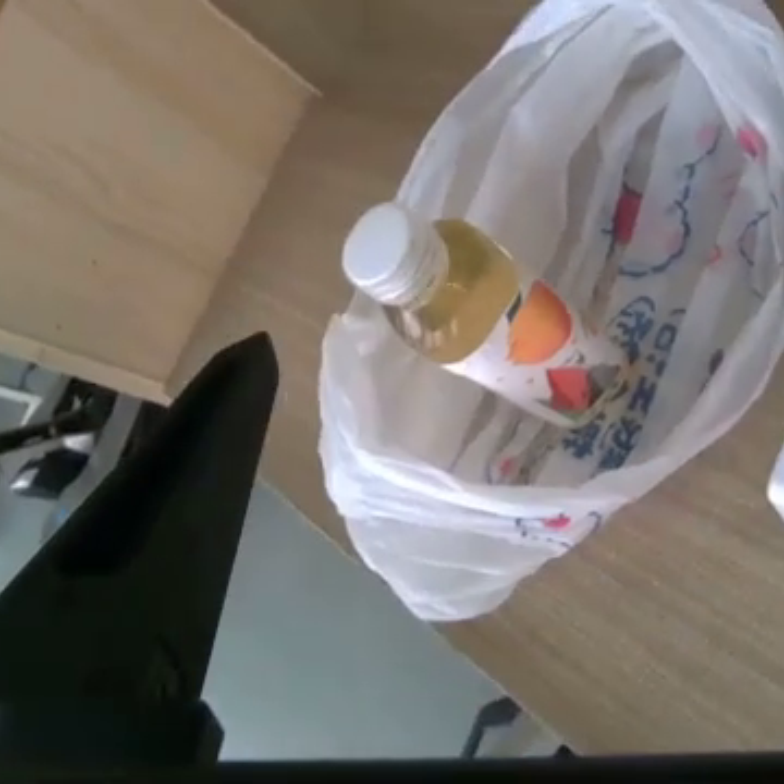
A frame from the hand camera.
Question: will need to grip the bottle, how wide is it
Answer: 5.7 cm

